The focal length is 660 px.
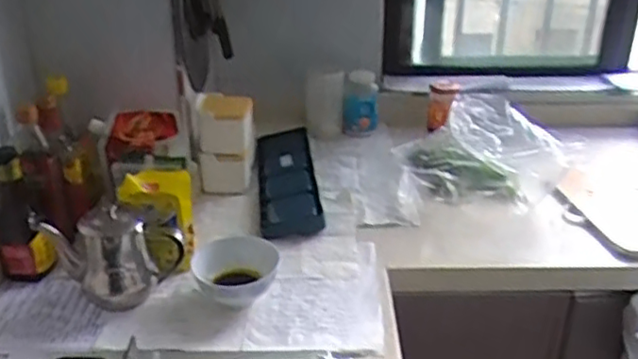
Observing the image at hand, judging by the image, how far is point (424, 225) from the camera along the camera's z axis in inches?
43.27

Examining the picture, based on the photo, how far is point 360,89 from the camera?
140.3 cm

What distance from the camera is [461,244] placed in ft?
3.512

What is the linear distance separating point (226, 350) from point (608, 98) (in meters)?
1.090

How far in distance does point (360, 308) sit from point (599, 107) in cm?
89.7

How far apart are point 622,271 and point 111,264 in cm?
78.0

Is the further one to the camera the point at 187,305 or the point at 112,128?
the point at 112,128

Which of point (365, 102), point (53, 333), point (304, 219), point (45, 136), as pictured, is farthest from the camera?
point (365, 102)

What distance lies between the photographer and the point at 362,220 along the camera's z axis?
1.124 meters

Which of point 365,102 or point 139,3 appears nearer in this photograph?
point 139,3

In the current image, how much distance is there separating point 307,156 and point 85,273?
1.630 feet

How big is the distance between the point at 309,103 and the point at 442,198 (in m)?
0.395

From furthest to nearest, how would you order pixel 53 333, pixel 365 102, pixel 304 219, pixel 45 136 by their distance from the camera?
pixel 365 102 > pixel 304 219 > pixel 45 136 > pixel 53 333

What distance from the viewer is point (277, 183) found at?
46.87 inches

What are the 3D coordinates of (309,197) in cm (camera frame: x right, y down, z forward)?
(-1.7, 3.1, 111.8)

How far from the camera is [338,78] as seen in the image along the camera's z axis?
4.386 feet

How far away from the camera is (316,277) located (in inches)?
38.34

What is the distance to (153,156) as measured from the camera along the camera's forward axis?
3.429 feet

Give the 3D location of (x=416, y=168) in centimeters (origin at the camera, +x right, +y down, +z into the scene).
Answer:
(17.8, -2.0, 119.4)

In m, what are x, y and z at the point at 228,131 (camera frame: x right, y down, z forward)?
(-0.155, -0.082, 1.126)

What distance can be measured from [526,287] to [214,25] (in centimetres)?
71.8

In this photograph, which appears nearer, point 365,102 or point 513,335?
point 513,335

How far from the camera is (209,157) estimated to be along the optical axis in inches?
45.62
